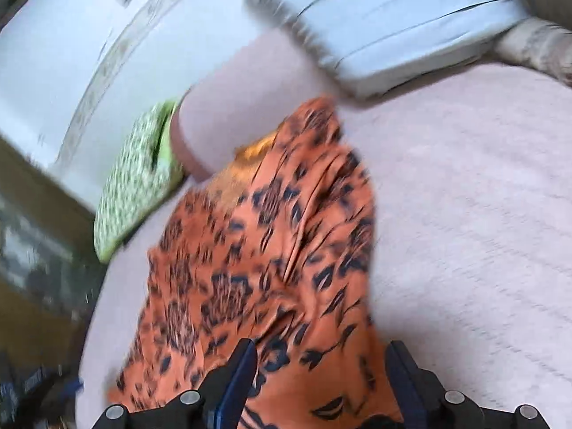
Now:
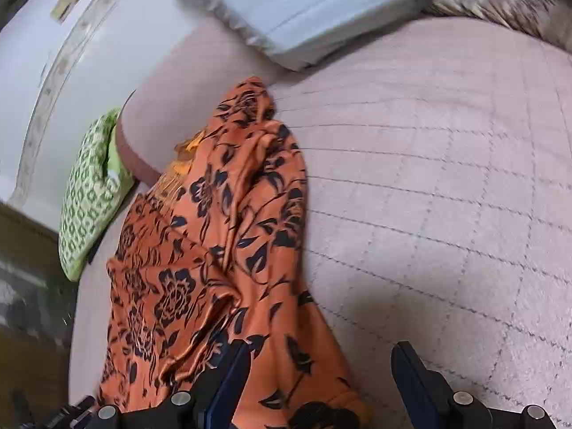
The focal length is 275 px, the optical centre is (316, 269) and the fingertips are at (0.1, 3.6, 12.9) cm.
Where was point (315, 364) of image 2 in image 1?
[378, 381]
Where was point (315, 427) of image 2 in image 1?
out of view
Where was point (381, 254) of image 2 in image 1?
[441, 291]
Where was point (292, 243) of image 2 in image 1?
[365, 269]
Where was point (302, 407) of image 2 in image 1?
[369, 419]
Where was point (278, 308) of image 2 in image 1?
[352, 330]
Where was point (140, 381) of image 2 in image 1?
[172, 373]
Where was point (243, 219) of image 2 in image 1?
[311, 237]
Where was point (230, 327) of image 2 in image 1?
[290, 339]
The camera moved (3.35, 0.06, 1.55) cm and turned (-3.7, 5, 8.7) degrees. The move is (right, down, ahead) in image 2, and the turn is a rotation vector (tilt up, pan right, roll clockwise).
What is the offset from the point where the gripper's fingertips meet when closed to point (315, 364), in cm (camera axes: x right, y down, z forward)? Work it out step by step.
Same point in image 1: (378, 381)
Lens distortion: too large to triangulate
Depth by eye ~ 16.3 cm
Right of the camera ~ 0.0 cm
Down from the camera ~ 5.8 cm
From the fingertips = (right, down, depth) - fingertips = (0.0, 5.8, 16.3) - (0.1, 3.6, 12.9) = (-0.1, 2.2, 3.4) cm
If I closed now, would that point be between the fingertips? no
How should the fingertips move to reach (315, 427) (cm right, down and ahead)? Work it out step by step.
Same point in image 1: out of view, so can't triangulate
Depth by eye ~ 13.5 cm
Right of the camera ~ 0.0 cm
Down from the camera ~ 8.8 cm
From the fingertips = (right, down, depth) - fingertips = (0.0, 8.8, 13.5) - (0.1, 3.6, 12.9) = (-0.1, 5.2, 0.6) cm
If I closed now, would that point be between the fingertips? no
